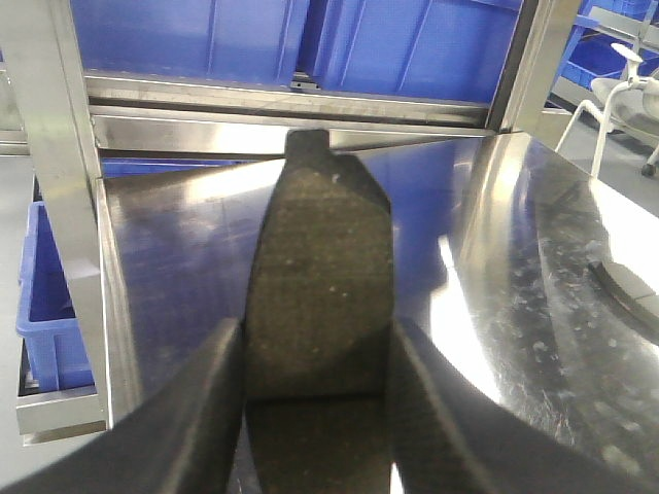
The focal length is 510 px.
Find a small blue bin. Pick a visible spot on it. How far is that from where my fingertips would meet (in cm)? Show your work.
Where the fingertips would meet: pixel (318, 351), depth ≈ 12.0 cm
Small blue bin: pixel (46, 323), depth ≈ 77.5 cm
Ahead = object depth − fingertip depth = 77.5 − 12.0 = 65.5 cm
Right of the fingertips ≈ -40.9 cm
Down from the fingertips ≈ 12.0 cm
Straight-line distance = √(ahead² + right² + down²) = √(65.5² + (-40.9)² + 12.0²) = 78.1 cm
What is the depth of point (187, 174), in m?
0.60
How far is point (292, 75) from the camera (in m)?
0.75
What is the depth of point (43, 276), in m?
0.89
